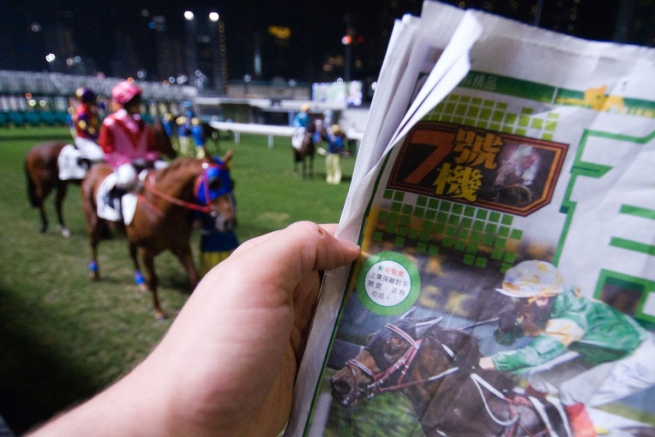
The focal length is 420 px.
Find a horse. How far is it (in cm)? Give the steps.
Pixel: (164, 215)
Edges: (89, 263), (229, 178)
Apparent size = sqrt((229 - 89)^2 + (263 - 178)^2) = 164 px
True size: about 178.2 cm
Depth = focal length * true size / apparent size = 420 * 178.2 / 164 = 456.4 cm
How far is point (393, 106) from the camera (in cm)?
146.4
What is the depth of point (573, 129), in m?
1.439
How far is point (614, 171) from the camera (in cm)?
142.8
